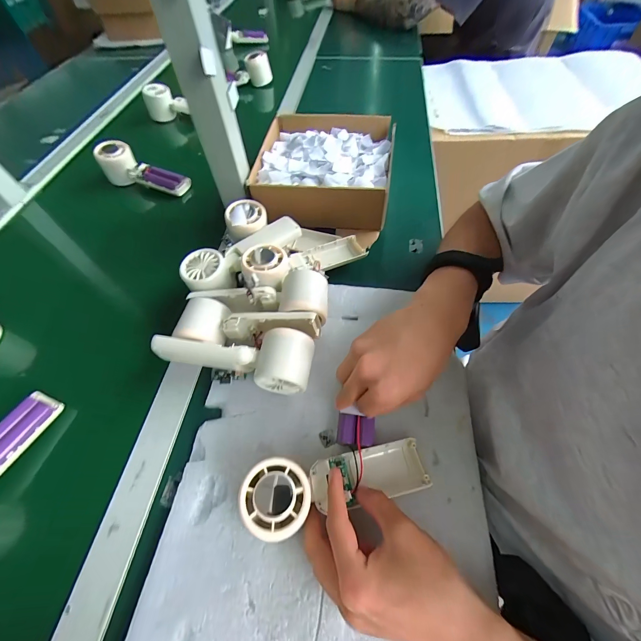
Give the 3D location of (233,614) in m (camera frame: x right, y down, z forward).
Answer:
(-0.068, 0.230, 0.236)

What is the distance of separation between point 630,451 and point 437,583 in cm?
14.2

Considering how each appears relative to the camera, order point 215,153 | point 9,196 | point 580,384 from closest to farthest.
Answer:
point 580,384 < point 215,153 < point 9,196

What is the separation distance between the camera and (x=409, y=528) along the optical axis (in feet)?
0.717

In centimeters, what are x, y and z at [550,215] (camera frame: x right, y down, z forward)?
(21.1, -9.7, 27.7)

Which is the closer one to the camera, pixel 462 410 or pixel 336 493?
pixel 336 493

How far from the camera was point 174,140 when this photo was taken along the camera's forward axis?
713mm

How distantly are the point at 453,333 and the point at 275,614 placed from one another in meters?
0.263

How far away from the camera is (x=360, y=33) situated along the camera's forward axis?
1030 mm

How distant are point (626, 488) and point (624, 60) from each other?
53.78 inches

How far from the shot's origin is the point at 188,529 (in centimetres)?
26.8

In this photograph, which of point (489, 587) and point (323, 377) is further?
point (323, 377)

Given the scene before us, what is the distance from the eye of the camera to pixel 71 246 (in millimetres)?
646

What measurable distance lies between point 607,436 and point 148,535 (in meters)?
0.367

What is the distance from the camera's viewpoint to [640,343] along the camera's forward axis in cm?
17.7

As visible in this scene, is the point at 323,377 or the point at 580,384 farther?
the point at 323,377

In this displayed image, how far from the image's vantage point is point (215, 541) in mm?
262

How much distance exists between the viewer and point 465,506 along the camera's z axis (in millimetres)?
269

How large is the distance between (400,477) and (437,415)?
0.246 ft

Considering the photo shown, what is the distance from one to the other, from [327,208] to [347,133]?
0.586 ft

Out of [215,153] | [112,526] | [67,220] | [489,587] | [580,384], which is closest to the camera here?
[580,384]

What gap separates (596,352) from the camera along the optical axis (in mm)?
203

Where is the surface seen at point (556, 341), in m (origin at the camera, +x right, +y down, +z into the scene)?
(0.187, 0.017, 0.239)
